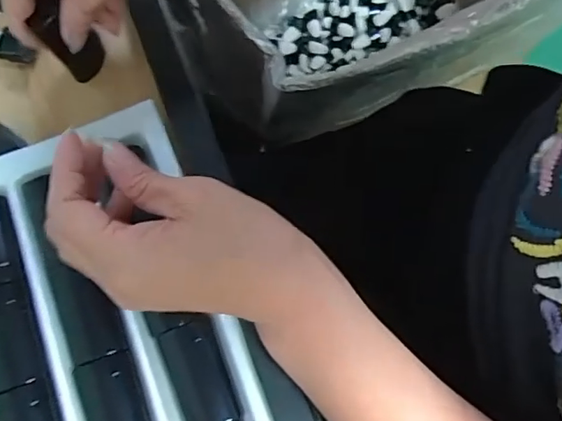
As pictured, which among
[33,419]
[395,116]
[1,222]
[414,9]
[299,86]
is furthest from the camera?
[414,9]

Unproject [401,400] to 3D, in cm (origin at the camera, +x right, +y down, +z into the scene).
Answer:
(5.4, 8.6, 24.5)

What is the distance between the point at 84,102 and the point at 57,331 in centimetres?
15.2

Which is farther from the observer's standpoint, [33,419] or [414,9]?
[414,9]

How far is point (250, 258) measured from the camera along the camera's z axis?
249 mm

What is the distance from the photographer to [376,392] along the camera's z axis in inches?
9.63

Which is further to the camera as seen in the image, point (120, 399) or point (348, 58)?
point (348, 58)

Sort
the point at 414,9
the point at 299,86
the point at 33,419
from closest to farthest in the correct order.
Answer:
the point at 33,419, the point at 299,86, the point at 414,9

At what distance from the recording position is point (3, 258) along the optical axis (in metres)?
0.317

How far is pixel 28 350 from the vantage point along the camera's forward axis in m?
0.304

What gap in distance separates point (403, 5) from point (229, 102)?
590 millimetres

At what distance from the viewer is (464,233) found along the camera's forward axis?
417 mm

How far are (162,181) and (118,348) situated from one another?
0.106 m

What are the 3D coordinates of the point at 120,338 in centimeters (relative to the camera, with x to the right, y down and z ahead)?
(-9.1, 7.3, 30.9)

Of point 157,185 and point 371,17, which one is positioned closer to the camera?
point 157,185

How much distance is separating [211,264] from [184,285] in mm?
15

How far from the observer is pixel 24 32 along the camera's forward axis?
12.45 inches

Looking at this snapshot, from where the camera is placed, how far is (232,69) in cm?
53.2

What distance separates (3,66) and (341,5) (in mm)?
748

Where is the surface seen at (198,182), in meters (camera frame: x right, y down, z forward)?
(-0.039, -0.013, 0.258)

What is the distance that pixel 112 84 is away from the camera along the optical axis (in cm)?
36.7

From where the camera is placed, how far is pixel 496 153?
1.389ft

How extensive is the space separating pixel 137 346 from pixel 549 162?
230 millimetres
